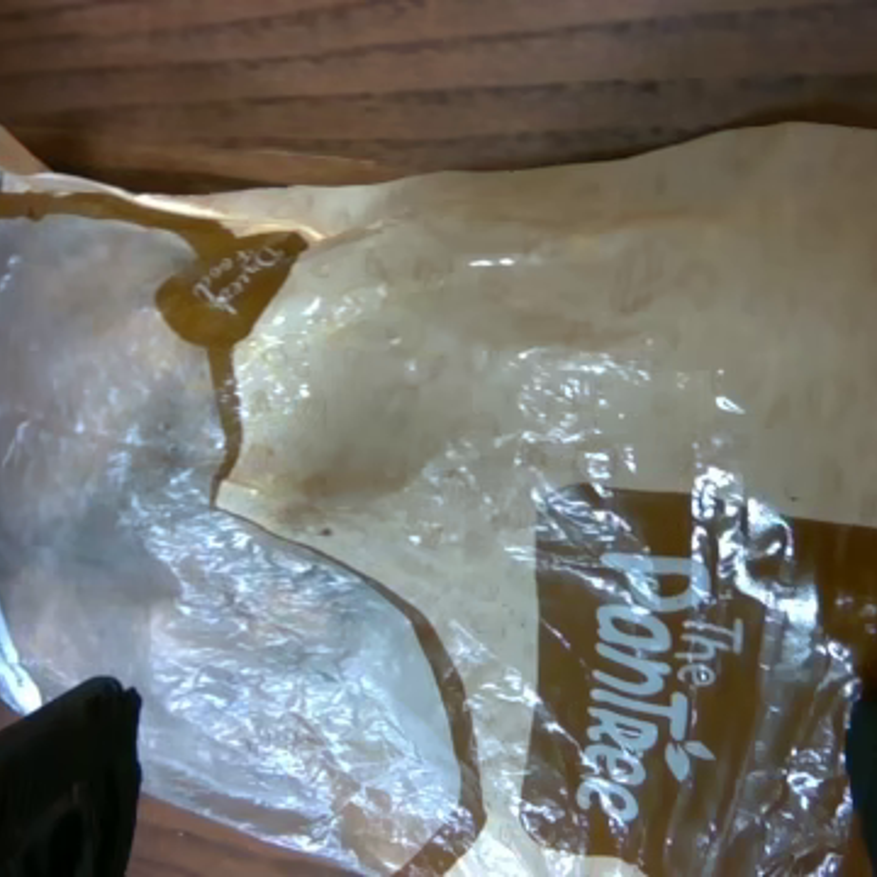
Say how the jaws should travel, in their own frame, to arrive at the packet located at (x=490, y=473).
=> 0.3 centimetres to the left, 2.0 centimetres up and 2.6 centimetres forward to reach the packet located at (x=490, y=473).
